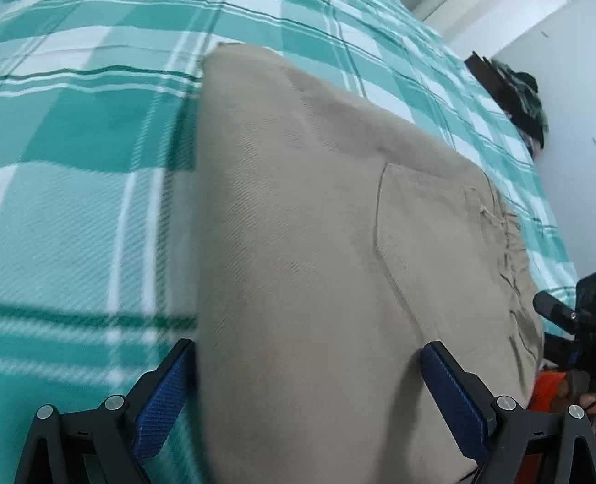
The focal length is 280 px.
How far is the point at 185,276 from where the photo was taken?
0.364 ft

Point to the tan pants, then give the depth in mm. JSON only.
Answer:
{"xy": [314, 236], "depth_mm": 101}

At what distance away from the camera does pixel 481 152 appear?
41.1 cm

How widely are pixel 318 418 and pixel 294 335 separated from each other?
2.9cm

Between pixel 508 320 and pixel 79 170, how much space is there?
0.29 metres

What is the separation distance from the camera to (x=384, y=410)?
0.298ft

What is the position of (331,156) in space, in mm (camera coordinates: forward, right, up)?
(126, 15, 40)

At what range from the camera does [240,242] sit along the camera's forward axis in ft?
0.29

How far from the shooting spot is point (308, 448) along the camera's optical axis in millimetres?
71

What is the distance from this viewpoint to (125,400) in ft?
0.19

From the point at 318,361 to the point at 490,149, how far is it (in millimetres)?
590

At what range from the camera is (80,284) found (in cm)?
8.6

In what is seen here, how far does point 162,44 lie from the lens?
0.17 m

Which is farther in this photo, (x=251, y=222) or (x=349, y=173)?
(x=349, y=173)

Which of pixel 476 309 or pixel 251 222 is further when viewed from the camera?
pixel 476 309

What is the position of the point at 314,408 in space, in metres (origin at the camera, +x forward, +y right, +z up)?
(0.077, 0.005, -0.052)

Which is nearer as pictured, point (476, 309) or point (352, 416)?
point (352, 416)

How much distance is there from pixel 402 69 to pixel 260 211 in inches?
16.87
